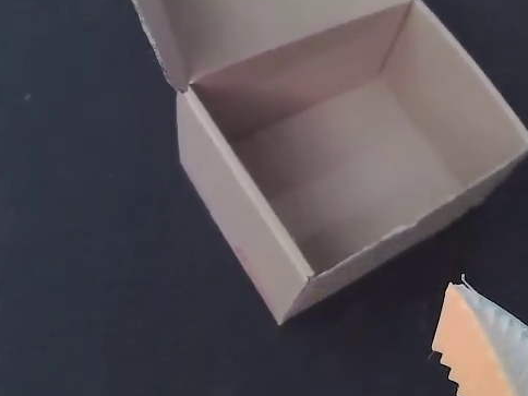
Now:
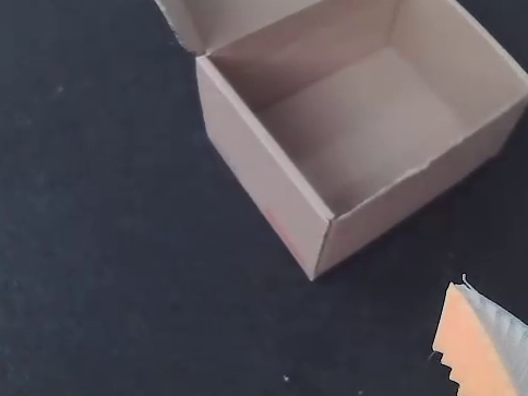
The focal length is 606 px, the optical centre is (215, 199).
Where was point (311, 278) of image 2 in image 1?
[279, 322]
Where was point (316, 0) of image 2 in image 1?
[313, 30]
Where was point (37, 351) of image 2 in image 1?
out of view
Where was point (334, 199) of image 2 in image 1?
[309, 240]
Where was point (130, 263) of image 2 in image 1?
[92, 292]
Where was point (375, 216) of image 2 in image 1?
[354, 269]
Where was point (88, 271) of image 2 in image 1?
[48, 296]
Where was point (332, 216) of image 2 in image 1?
[311, 273]
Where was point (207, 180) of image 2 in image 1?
[178, 210]
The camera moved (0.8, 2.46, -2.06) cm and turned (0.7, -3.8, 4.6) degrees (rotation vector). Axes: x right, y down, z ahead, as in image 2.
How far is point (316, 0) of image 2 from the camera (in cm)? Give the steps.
In image 1: (313, 30)
Lens distortion: too large to triangulate
Estimated depth ≈ 35.2 cm
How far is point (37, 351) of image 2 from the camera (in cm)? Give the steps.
In image 1: out of view, so can't triangulate
Estimated depth ≈ 35.3 cm
